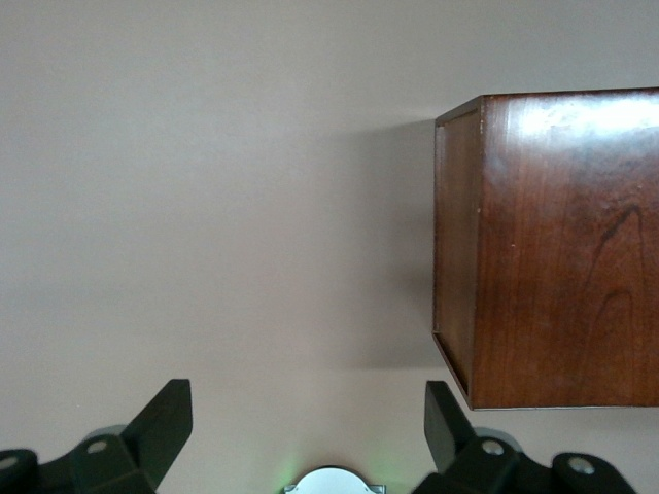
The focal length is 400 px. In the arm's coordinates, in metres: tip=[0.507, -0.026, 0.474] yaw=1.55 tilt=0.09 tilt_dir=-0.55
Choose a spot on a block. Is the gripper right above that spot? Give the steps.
Block: pixel (546, 311)
Where the gripper would land: (340, 240)
Offset right in the image ≈ 0.228 m
Offset up in the image ≈ -0.050 m
Image right, in the arm's axes = (cos(yaw), sin(yaw)) = (cos(1.55), sin(1.55)) = (0.021, 1.000)
Image up, in the arm's axes = (-sin(yaw), cos(yaw)) = (-1.000, 0.021)
Move = offset right × image right + offset up × image up = 0.228 × (0.021, 1.000) + (-0.050) × (-1.000, 0.021) = (0.055, 0.227) m
New position = tip + move = (0.507, -0.026) + (0.055, 0.227) = (0.562, 0.201) m
Length of the move = √(0.055² + 0.227²) = 0.234 m
Lined up (within 0.02 m)? 0.234 ≥ 0.02, so no
